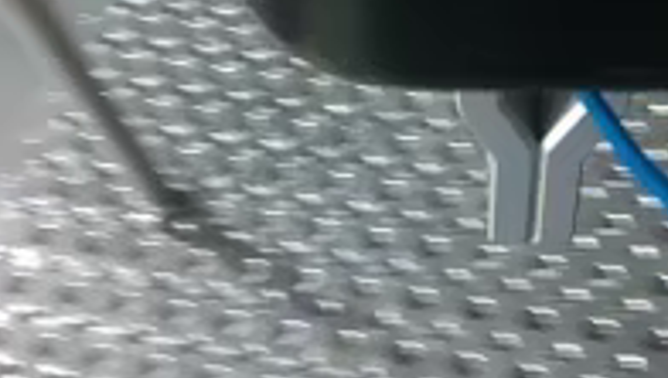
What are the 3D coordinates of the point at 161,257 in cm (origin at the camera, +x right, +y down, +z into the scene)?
(-6.0, 2.4, 37.6)

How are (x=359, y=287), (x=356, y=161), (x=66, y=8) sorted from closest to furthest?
1. (x=359, y=287)
2. (x=356, y=161)
3. (x=66, y=8)

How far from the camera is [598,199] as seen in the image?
1.156 feet

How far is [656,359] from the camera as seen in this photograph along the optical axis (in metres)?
0.318

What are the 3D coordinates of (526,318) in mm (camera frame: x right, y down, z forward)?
(63, 42, 334)

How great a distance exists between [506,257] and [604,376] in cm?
5.3

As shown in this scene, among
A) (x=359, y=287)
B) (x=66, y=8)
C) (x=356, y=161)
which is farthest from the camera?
(x=66, y=8)

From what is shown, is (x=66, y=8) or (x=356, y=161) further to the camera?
(x=66, y=8)

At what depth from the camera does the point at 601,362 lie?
0.321 meters

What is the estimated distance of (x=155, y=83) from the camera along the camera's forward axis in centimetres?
41.9

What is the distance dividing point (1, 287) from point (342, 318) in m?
0.124

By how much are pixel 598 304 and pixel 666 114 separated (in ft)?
0.266

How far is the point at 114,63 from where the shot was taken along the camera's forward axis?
42.9 cm

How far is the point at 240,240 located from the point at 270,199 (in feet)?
0.063

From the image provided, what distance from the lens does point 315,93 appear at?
40.3 centimetres

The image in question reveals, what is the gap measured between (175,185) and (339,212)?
0.064 m

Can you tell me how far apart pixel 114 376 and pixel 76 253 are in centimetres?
5.2

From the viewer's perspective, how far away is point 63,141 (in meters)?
0.412

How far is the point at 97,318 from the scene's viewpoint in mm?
368

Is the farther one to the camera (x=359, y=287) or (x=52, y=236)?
(x=52, y=236)

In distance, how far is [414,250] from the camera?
35.6cm

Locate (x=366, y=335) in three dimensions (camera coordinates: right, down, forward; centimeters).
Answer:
(1.1, 4.8, 34.3)
